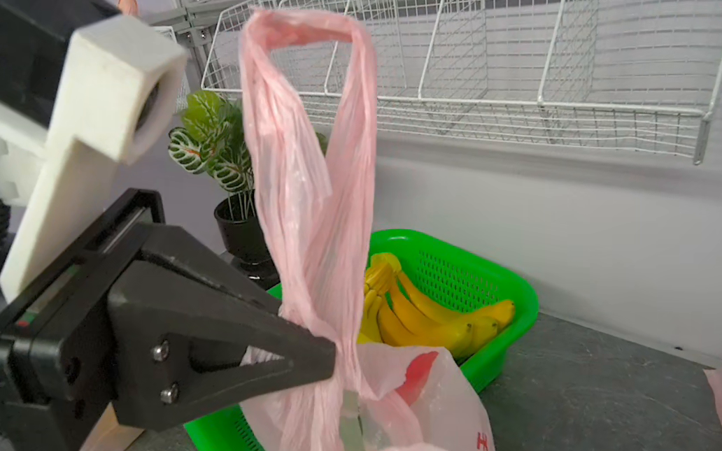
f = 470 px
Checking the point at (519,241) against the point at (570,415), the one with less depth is the point at (570,415).
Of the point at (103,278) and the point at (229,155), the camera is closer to the point at (103,278).
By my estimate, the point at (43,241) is 13.8 cm from the camera.
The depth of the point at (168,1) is 78.7 cm.
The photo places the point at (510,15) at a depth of 52.6 cm.
